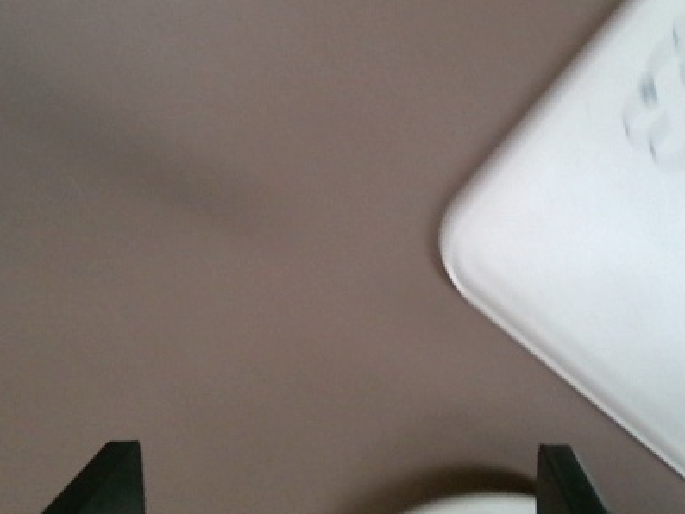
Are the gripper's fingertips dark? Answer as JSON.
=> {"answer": "yes"}
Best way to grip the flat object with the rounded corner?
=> Pinch it by its edge
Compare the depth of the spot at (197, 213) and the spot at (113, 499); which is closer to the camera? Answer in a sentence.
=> The spot at (113, 499) is in front.
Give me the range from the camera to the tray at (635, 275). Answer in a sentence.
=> It's 13.9 inches away.
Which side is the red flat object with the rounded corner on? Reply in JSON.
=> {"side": "right", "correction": "the object is white, not red"}
